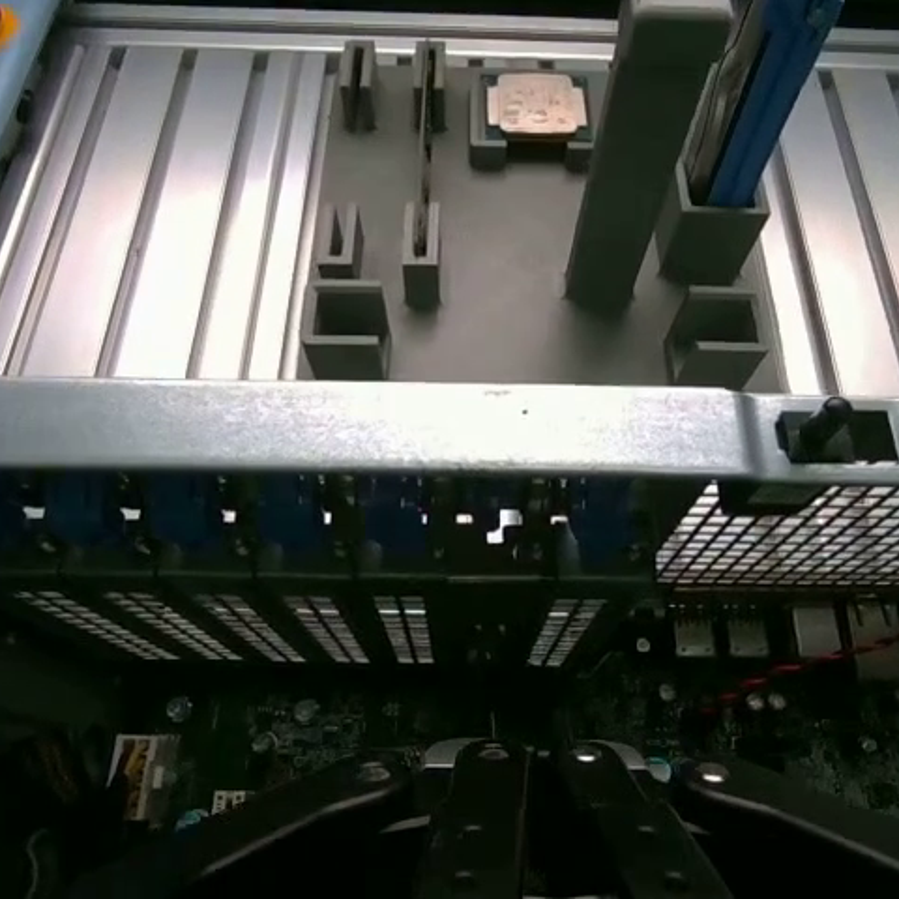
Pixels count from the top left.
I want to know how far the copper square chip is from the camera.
About 367 mm.
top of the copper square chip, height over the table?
About 20 mm.
